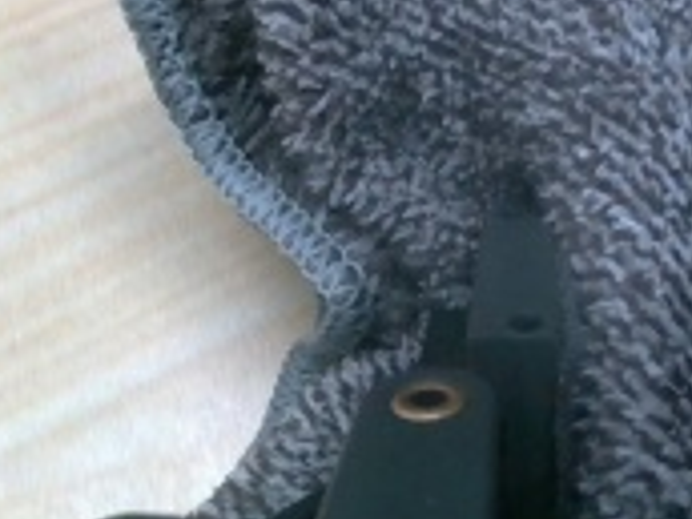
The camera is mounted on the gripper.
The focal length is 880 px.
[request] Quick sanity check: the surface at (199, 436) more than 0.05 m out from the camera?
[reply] yep
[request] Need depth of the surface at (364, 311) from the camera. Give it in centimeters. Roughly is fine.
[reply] 9 cm.
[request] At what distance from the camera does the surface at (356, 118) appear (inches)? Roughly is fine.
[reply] Depth: 3 in.
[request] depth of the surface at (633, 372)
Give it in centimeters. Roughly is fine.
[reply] Looks like 7 cm.
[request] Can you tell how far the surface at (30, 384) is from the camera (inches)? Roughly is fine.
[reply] It's about 5 in away.
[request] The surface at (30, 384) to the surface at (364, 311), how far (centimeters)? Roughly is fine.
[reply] Looks like 5 cm.
